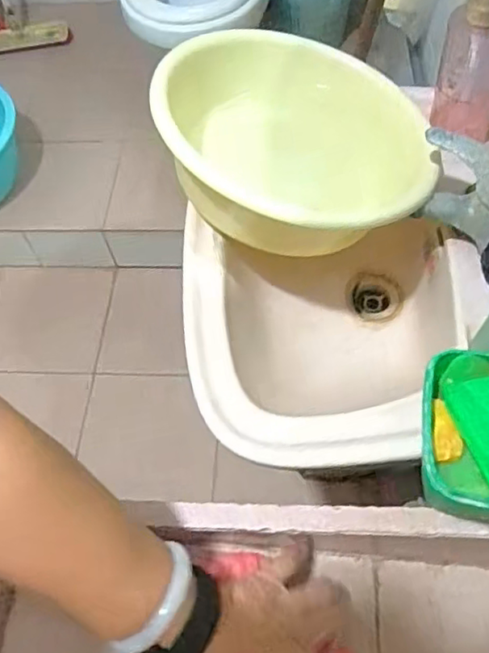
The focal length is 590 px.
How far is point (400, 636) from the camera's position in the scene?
0.550m

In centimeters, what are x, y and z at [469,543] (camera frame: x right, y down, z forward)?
(21.6, 20.5, 58.5)

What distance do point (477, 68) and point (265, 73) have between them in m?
0.242

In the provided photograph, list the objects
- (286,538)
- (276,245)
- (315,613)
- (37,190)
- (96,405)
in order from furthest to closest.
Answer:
(37,190)
(96,405)
(276,245)
(286,538)
(315,613)

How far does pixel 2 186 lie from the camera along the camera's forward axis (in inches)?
56.63

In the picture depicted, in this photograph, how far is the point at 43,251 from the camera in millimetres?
1520

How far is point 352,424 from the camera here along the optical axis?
21.03 inches

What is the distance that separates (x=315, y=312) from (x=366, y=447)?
237 millimetres

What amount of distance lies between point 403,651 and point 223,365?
292 millimetres

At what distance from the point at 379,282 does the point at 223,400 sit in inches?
12.16

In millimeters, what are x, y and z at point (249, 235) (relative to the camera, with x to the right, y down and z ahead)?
(6, -95, 600)

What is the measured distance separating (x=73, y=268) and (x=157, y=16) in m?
0.670

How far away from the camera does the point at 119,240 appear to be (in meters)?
1.464

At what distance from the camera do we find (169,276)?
152.6cm

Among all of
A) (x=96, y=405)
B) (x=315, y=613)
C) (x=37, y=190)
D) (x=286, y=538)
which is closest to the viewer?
(x=315, y=613)

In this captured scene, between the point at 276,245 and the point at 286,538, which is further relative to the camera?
the point at 276,245

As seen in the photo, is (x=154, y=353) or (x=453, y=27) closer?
(x=453, y=27)

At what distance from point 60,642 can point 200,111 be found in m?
0.558

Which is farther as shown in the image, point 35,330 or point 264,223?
point 35,330

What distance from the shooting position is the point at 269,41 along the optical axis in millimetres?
657

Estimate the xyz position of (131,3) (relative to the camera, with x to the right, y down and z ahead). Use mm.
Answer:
(-244, -692, 1199)

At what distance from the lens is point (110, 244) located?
1.476 meters

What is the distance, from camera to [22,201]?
1495mm
